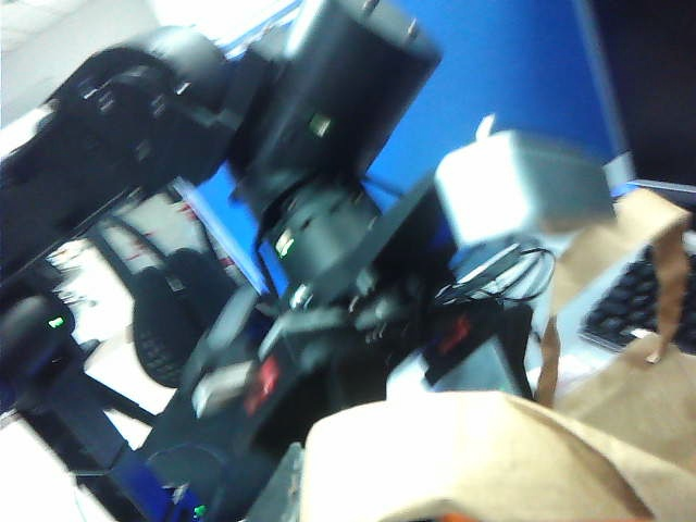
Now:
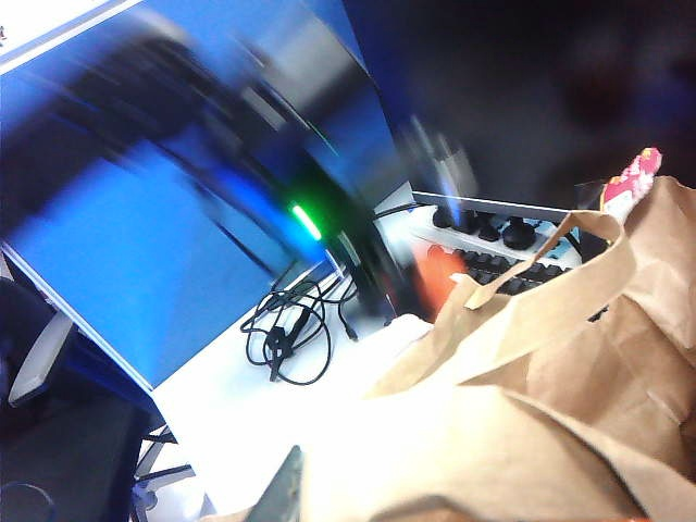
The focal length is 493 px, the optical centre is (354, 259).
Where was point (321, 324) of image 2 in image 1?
hidden
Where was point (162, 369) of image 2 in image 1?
hidden
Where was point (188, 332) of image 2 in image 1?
hidden
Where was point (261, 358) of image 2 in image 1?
hidden
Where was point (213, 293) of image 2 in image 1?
hidden
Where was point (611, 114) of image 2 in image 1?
out of view
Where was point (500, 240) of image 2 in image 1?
out of view
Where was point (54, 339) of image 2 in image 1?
[240, 310]
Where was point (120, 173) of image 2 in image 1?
hidden
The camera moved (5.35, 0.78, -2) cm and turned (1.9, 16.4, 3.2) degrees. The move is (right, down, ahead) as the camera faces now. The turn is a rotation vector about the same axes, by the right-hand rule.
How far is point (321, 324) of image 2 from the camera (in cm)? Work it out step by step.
In image 1: hidden, so can't triangulate
Depth by eye ≈ 70.2 cm
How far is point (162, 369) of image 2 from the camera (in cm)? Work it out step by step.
In image 1: hidden, so can't triangulate
Depth by eye ≈ 73.9 cm
